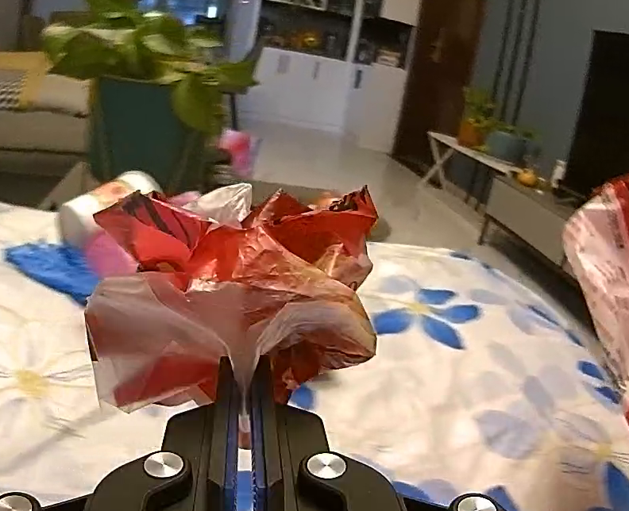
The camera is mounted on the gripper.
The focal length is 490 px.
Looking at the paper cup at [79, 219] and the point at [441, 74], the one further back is the point at [441, 74].
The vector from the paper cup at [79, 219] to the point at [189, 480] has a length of 0.351 m.
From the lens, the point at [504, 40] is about 2.938 m away.
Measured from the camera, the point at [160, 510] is 0.068 m away.
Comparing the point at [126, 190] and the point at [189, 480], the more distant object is the point at [126, 190].
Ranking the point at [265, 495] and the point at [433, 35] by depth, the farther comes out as the point at [433, 35].
